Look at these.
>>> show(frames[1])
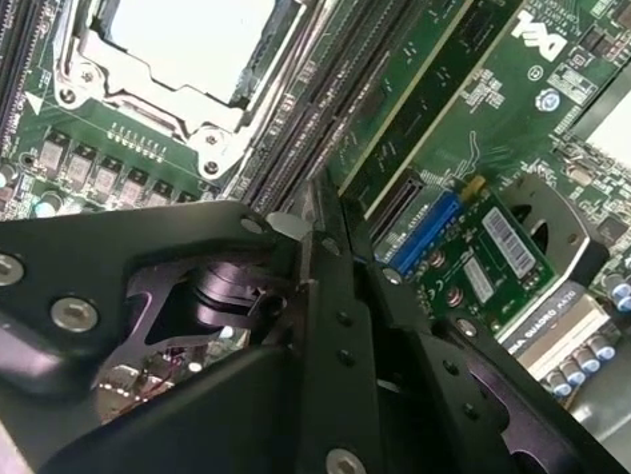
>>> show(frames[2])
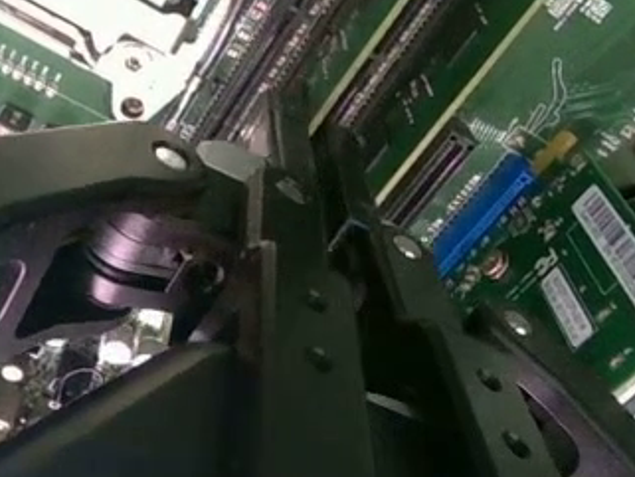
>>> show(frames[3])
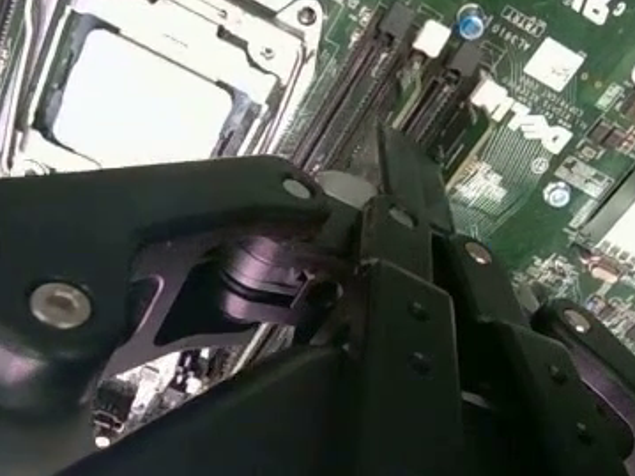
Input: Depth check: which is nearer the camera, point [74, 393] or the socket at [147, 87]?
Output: It looks like point [74, 393] is nearer.
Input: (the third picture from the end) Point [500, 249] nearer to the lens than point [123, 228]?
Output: No
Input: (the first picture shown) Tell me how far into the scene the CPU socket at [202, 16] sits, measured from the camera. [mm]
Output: The depth is 165mm.
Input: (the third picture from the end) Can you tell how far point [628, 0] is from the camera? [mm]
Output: Its depth is about 175mm.
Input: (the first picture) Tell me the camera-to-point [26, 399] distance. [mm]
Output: It's roughly 66mm from the lens.
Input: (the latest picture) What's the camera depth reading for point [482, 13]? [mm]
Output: The depth is 184mm.
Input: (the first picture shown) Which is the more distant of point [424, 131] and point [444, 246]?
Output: It's point [444, 246].
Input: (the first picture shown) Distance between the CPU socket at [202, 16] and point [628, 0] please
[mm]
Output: Close to 138mm.
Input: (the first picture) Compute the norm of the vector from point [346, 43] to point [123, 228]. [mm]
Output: approx 114mm
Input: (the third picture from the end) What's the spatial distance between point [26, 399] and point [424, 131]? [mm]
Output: roughly 132mm
